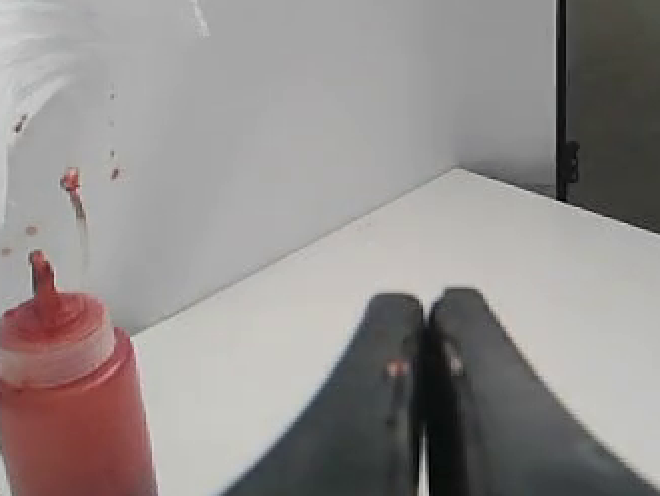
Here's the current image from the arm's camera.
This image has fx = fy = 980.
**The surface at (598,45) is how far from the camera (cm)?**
359.8 cm.

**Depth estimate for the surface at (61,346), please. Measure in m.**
0.485 m.

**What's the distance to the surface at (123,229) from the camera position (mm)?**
754 mm.

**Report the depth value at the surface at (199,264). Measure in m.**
0.813 m.

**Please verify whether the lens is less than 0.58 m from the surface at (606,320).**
No.

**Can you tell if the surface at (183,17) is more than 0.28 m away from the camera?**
Yes.

